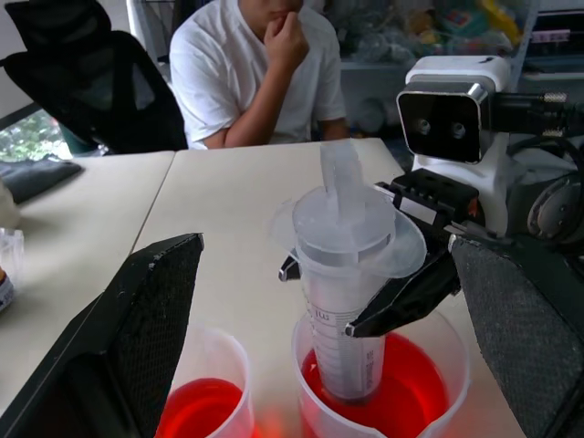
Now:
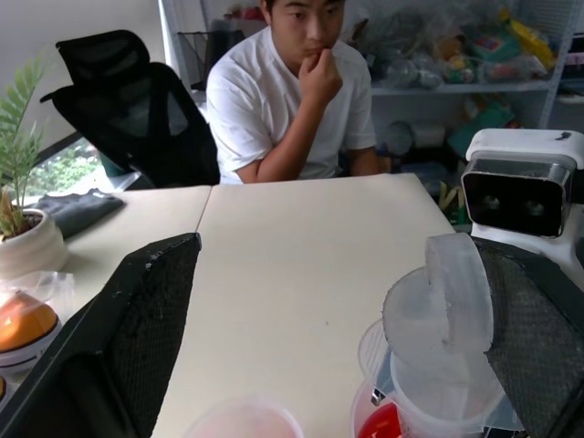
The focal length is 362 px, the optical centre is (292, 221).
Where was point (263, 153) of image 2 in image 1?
[230, 122]
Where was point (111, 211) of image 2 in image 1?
[69, 176]
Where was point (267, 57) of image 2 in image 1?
[233, 22]
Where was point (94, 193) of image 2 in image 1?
[49, 158]
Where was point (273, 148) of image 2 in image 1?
[240, 116]
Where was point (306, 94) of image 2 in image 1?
[272, 59]
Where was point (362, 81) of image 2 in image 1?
[331, 50]
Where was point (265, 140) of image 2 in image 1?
[232, 108]
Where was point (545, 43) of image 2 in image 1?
[511, 19]
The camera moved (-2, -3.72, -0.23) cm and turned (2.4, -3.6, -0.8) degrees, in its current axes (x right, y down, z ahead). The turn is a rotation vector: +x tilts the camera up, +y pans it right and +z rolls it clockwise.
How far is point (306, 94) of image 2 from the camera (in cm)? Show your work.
Same point in image 1: (272, 59)
Lens distortion: small
Corrected for the turn = (272, 59) rotated by (-2.4, 3.6, 0.8) degrees = (297, 77)
Disparity in y = 77 - 94 = -17 px
Pixels from centre = 77 - 221 = -144 px
Depth = (focal length * move down - pixels from centre * move ahead) / disparity = (362 * (-3.72) - (-144) * (-0.23)) / (-17) = (-1346.64 - 33.12) / (-17) = -1379.76 / (-17) = 81.2 cm
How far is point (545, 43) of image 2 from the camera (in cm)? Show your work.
Same point in image 1: (511, 19)
Lens distortion: small
Corrected for the turn = (511, 19) rotated by (-2.4, 3.6, 0.8) degrees = (541, 34)
Disparity in y = 34 - 43 = -9 px, too small to triangulate
Depth ~ 136.9 cm
